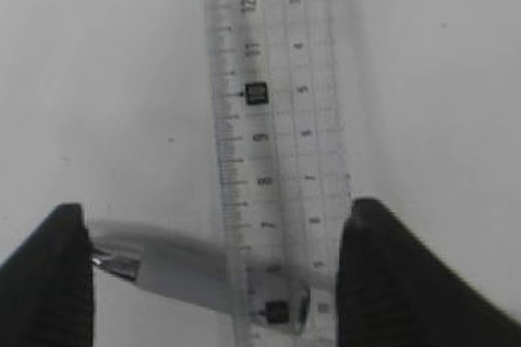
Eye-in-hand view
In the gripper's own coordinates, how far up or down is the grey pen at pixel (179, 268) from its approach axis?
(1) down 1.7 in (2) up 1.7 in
1
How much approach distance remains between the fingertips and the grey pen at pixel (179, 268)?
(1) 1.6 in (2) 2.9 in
1
